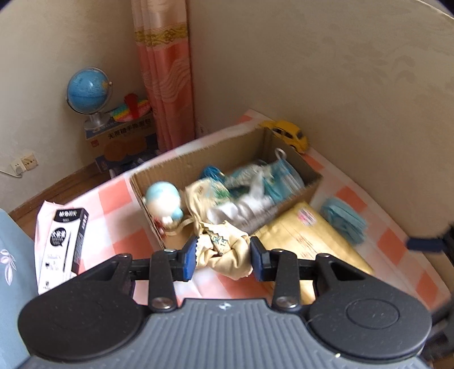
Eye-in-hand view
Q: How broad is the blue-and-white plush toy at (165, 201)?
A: roughly 1.8 inches
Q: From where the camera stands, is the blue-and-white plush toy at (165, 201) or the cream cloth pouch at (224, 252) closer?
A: the cream cloth pouch
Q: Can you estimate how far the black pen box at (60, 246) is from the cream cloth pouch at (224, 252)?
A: roughly 10.6 inches
